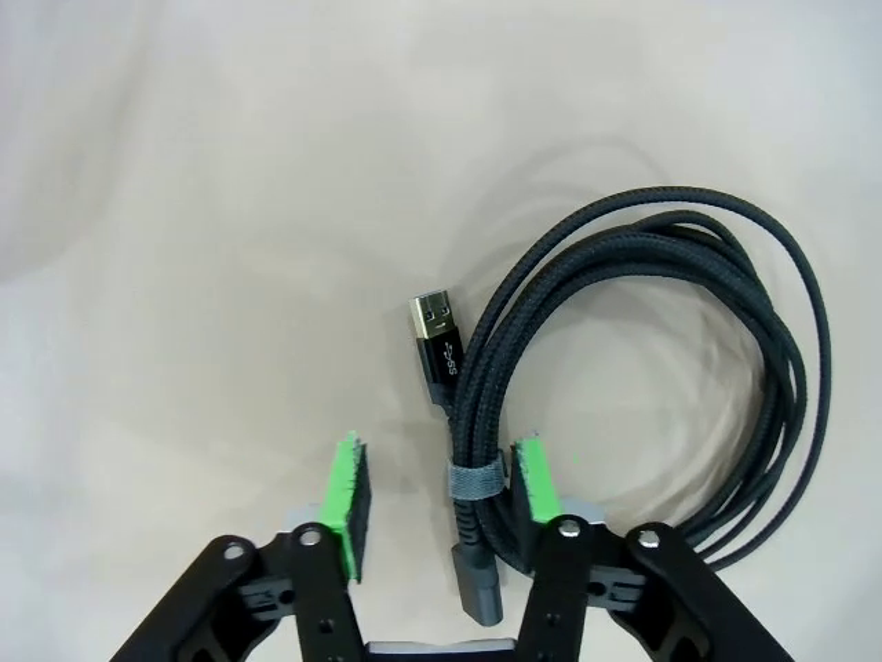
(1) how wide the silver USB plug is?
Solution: roughly 1.3 centimeters
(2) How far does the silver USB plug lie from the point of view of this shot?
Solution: roughly 14.7 centimeters
